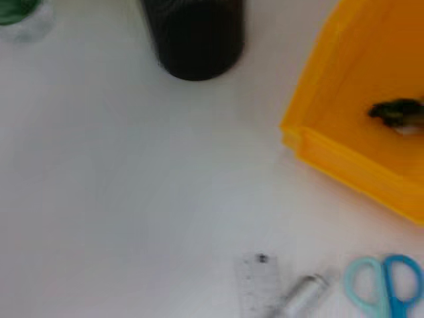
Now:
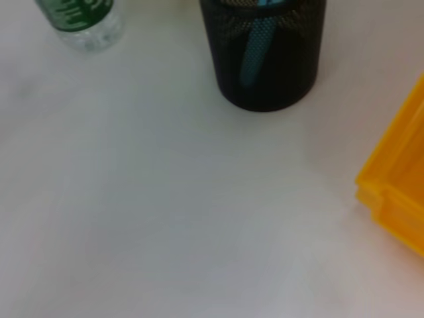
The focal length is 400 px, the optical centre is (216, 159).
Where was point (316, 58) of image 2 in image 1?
[237, 29]
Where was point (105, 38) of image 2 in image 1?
[39, 29]
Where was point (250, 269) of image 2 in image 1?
[205, 216]
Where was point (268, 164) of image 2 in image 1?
[209, 127]
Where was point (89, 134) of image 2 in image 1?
[39, 121]
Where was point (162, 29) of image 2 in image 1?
[93, 14]
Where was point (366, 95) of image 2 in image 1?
[283, 57]
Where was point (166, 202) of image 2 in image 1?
[123, 172]
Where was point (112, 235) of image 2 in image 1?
[78, 208]
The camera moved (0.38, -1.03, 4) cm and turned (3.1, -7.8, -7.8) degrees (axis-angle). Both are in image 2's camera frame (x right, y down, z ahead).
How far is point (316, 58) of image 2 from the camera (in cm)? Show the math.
Same point in image 1: (237, 29)
Lens distortion: small
With the camera's turn undone = (237, 29) rotated by (-3.1, 7.8, 7.8) degrees = (308, 58)
Parallax in x = 308 - 316 = -8 px, too small to triangulate
Depth by eye ≈ 28.4 cm
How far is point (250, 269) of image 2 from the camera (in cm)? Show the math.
Same point in image 1: (205, 216)
Lens distortion: small
With the camera's turn undone = (205, 216) rotated by (-3.1, 7.8, 7.8) degrees = (250, 240)
Parallax in y = 240 - 269 = -29 px
Pixels from centre = 240 - 159 = 81 px
Depth = (focal length * move down - pixels from centre * move ahead) / parallax = (400 * (-1.03) - 81 * 4) / (-29) = (-412 - 324) / (-29) = -736 / (-29) = 25.4 cm
